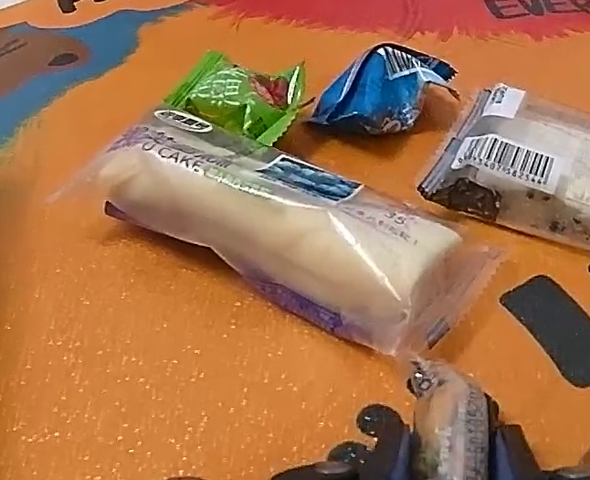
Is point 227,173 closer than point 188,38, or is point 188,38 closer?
point 227,173

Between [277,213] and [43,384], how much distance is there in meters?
0.087

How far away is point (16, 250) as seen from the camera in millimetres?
238

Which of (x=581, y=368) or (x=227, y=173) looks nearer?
(x=581, y=368)

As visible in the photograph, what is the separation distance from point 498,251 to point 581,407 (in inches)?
2.47

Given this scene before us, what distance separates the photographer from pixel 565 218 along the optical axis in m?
0.209

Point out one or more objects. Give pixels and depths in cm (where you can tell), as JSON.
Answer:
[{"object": "long cake roll", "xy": [279, 226], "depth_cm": 19.2}, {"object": "orange table mat", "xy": [96, 400], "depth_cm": 18.7}, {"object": "small clear-wrapped cream snack bar", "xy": [452, 432]}, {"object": "blue packet", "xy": [374, 98], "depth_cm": 25.1}, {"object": "green packet", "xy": [237, 93], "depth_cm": 25.2}, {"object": "square barcode pack", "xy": [553, 176], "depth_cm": 20.6}]

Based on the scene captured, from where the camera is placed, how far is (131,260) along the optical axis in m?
0.228

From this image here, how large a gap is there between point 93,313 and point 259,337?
5.7cm

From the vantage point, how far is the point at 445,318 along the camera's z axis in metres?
0.188

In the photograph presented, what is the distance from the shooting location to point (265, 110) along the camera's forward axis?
0.827 feet

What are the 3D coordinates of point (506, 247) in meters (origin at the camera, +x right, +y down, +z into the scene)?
(0.070, 0.002, 0.220)

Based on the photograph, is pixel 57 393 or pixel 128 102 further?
pixel 128 102

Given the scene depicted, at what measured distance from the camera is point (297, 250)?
0.190 m

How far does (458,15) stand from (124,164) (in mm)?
225

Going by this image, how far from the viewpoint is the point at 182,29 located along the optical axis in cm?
36.0

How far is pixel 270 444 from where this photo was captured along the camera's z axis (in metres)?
0.173

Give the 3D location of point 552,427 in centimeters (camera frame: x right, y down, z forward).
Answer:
(6.8, 5.1, 16.8)
